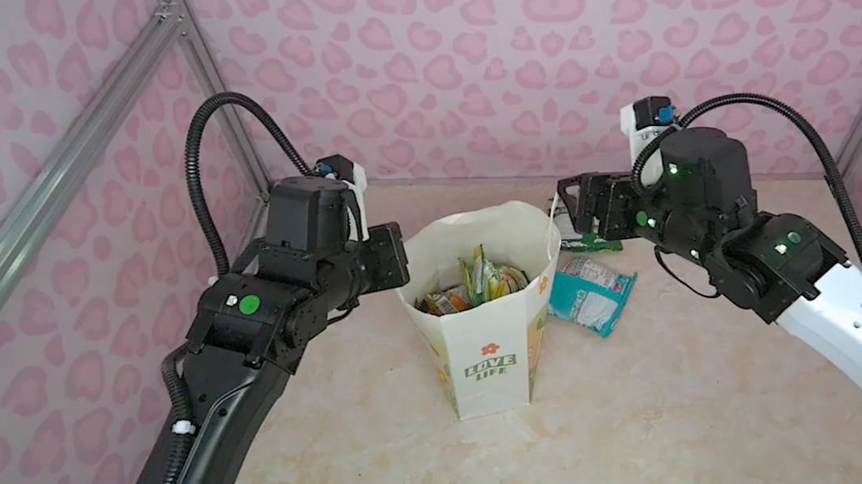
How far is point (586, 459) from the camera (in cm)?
87.3
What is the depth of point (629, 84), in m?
1.101
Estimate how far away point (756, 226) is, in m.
0.535
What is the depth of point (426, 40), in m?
1.023
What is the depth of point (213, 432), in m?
0.416
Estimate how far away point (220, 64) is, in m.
1.044
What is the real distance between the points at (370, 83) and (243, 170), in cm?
33.0
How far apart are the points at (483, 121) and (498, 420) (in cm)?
55.7
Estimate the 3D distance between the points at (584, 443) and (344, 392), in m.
0.379
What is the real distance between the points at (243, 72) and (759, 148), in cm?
99.1
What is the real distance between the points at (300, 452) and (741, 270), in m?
0.696
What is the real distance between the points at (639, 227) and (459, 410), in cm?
44.7
